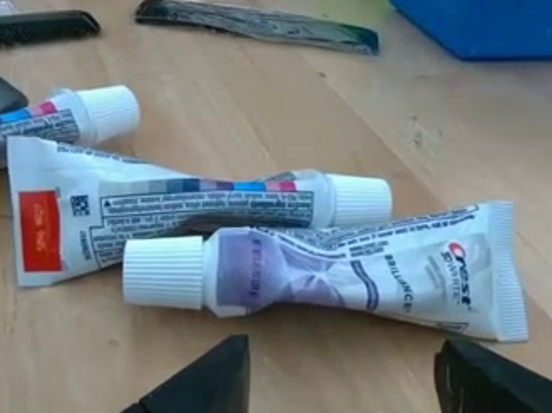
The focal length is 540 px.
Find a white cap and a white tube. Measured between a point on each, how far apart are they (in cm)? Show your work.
White cap: pixel (164, 260), depth ~ 12.1 cm
White tube: pixel (422, 270), depth ~ 12.9 cm
Gap in the image plane ~ 5.9 cm
Depth gap = 12.9 - 12.1 = 0.8 cm
Total distance = sqrt(gap in the image plane**2 + depth gap**2) = sqrt(5.9**2 + 0.8**2) = 6.0 cm
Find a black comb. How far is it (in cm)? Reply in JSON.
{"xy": [20, 29], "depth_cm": 24.5}
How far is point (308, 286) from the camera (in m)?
0.123
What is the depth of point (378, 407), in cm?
12.3
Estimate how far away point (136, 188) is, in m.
0.136
